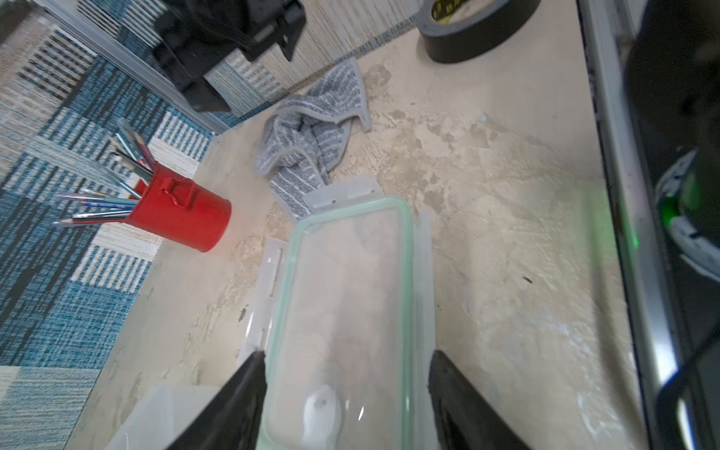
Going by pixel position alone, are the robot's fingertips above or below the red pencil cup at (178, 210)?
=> In the image, the robot's fingertips are below the red pencil cup at (178, 210).
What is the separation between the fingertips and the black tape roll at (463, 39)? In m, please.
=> About 0.262 m from the black tape roll at (463, 39).
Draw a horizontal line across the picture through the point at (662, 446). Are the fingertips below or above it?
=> The fingertips appear above the point at (662, 446) in the picture.
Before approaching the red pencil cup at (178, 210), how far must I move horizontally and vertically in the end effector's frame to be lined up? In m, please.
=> The alignment correction needed for the red pencil cup at (178, 210) in the gripper's frame is 0.236 m left and 0.061 m down.
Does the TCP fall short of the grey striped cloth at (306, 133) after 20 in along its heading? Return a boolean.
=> False
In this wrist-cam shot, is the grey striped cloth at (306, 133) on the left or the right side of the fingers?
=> I'm going with left.
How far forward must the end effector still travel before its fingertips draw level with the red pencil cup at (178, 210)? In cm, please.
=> Approx. 25.6 cm.
